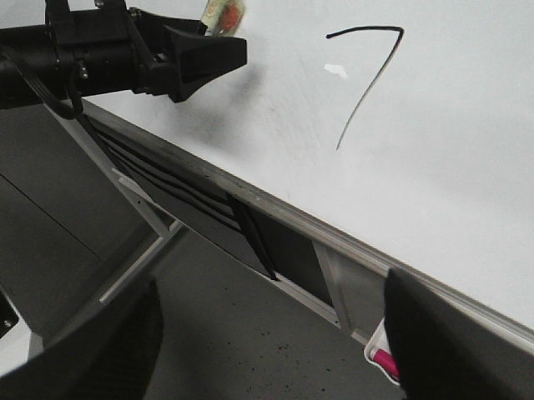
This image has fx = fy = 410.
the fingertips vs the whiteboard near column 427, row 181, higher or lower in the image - lower
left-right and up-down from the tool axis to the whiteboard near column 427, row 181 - 4.5 in right / 1.0 in down
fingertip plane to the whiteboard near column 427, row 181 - 7.0 in
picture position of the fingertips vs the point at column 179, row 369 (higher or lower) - higher
